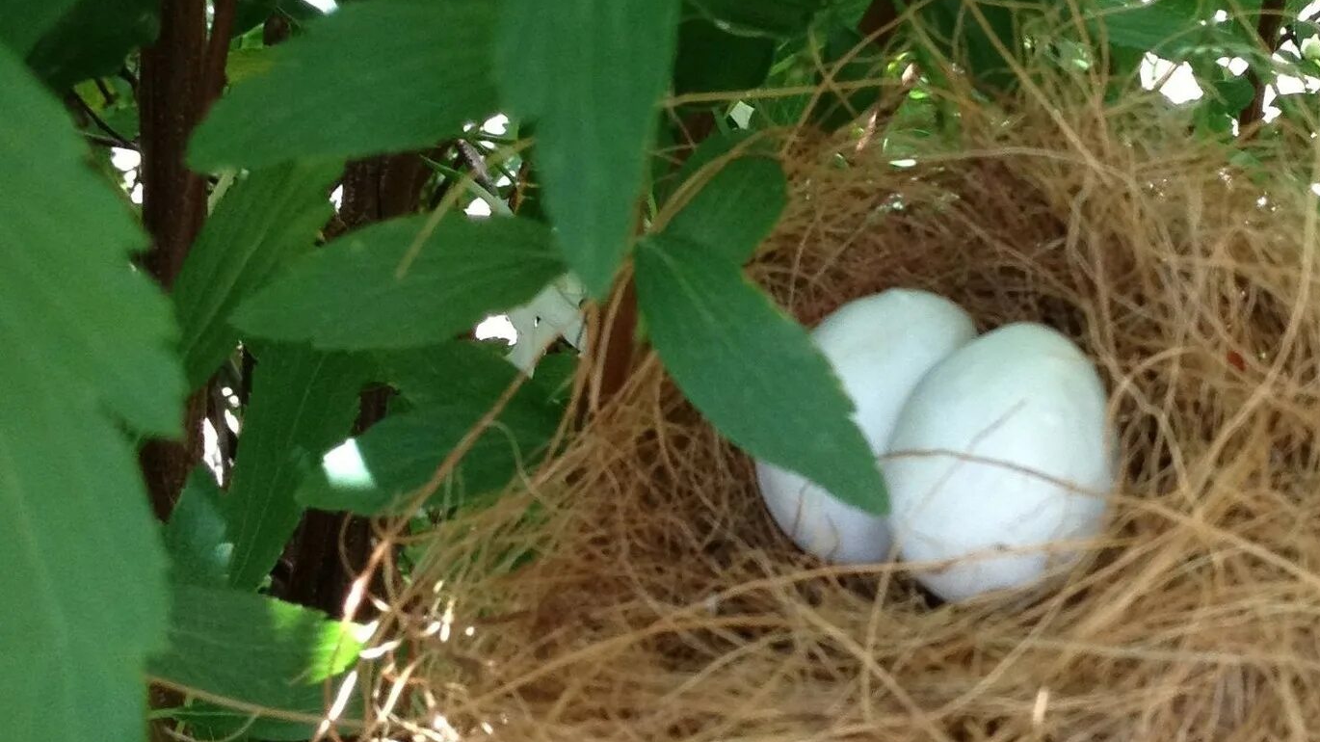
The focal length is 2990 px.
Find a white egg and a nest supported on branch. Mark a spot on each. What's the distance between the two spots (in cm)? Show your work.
White egg: pixel (1001, 463), depth ≈ 31.1 cm
Nest supported on branch: pixel (1013, 726), depth ≈ 29.2 cm
Difference in the image plane ≈ 2.6 cm
Depth difference = 31.1 - 29.2 = 1.9 cm
Total distance = √(difference in the image plane² + depth difference²) = √(2.6² + 1.9²) = 3.2 cm
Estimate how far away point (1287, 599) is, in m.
0.298
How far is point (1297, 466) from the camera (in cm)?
31.7
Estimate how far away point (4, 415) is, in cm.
23.6
